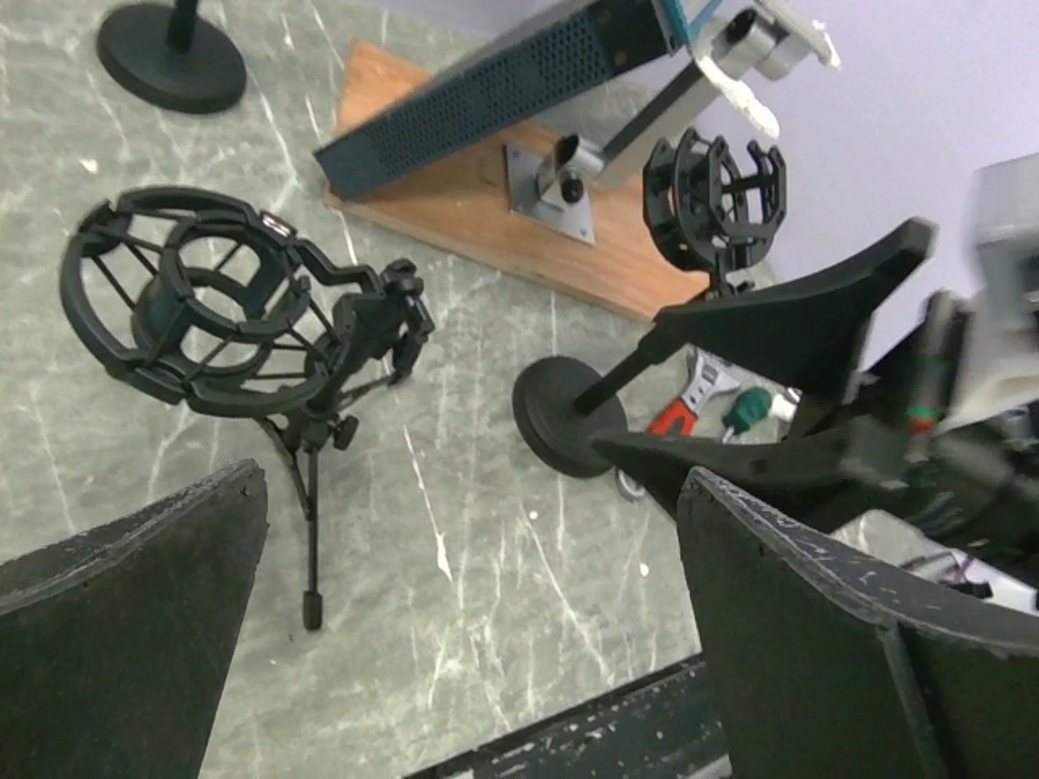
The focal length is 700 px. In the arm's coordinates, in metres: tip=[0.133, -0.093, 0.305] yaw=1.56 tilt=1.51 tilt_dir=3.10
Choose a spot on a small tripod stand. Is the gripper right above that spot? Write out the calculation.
Small tripod stand: pixel (379, 325)
Going straight down, the gripper lands at: (197, 708)
Error right in the image ≈ 0.013 m
Error up in the image ≈ 0.135 m
Image right, in the arm's axes = (cos(yaw), sin(yaw)) = (cos(1.56), sin(1.56)) = (0.011, 1.000)
Image up, in the arm's axes = (-sin(yaw), cos(yaw)) = (-1.000, 0.011)
Move = error right × image right + error up × image up = 0.013 × (0.011, 1.000) + 0.135 × (-1.000, 0.011) = (-0.135, 0.014) m
Goal = tip + move = (0.133, -0.093) + (-0.135, 0.014) = (-0.002, -0.079) m
Length of the move = √((-0.135)² + 0.014²) = 0.136 m
Lined up (within 0.02 m)? 0.136 ≥ 0.02, so no
